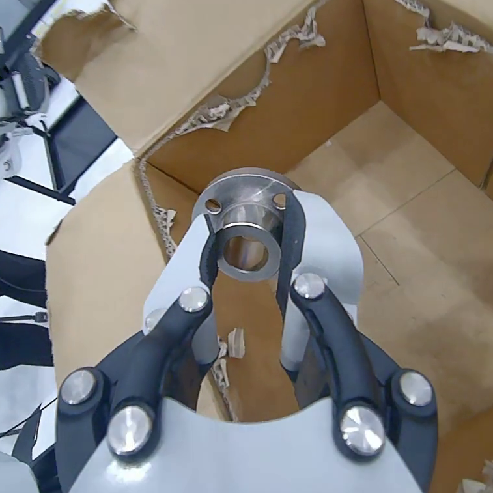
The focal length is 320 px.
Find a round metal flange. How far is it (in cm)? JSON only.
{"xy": [242, 205], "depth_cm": 12.4}
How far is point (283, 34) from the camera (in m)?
0.239
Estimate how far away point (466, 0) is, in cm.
16.6
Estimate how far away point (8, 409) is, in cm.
131.2
